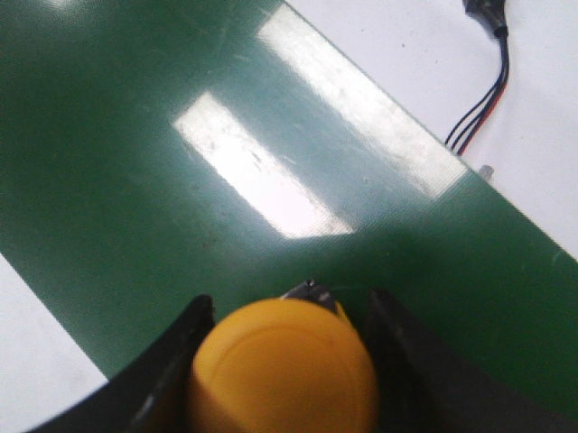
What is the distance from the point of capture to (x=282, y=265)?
153 millimetres

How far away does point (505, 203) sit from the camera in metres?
0.146

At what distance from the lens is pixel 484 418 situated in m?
0.062

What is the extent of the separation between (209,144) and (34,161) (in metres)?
0.068

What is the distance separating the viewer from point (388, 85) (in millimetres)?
224

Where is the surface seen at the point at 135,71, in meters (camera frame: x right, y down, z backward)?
(-0.059, -0.050, -0.166)

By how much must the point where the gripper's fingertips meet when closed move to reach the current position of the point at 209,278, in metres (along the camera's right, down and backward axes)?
(-0.030, -0.007, -0.039)

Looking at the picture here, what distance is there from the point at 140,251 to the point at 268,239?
4.7 cm

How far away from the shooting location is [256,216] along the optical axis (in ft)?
0.512

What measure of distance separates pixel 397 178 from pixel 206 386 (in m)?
0.097

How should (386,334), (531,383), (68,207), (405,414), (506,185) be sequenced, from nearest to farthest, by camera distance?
1. (405,414)
2. (386,334)
3. (531,383)
4. (68,207)
5. (506,185)

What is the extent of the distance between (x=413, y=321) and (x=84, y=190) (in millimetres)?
128

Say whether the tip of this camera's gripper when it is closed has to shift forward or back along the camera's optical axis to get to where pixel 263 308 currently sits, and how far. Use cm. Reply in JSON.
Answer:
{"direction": "back", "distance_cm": 2.8}

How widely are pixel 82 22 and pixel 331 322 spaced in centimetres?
14.9

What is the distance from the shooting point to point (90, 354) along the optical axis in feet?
0.525

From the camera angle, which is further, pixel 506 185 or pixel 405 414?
pixel 506 185

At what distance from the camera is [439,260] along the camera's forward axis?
14.7cm

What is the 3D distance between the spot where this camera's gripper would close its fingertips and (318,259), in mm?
38

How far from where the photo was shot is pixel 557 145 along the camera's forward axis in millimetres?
213

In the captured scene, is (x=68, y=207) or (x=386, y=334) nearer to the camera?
(x=386, y=334)

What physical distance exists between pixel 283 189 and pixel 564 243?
144 millimetres

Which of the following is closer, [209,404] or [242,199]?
[209,404]

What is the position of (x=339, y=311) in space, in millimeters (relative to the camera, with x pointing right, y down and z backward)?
(13, 29, -122)

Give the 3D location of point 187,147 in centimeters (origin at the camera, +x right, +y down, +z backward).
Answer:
(-3.8, -2.2, -16.1)

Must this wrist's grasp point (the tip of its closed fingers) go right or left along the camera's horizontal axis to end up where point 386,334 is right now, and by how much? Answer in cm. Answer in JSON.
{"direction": "right", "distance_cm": 1.9}

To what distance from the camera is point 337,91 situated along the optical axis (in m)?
0.156

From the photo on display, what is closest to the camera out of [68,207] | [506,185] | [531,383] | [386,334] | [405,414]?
[405,414]
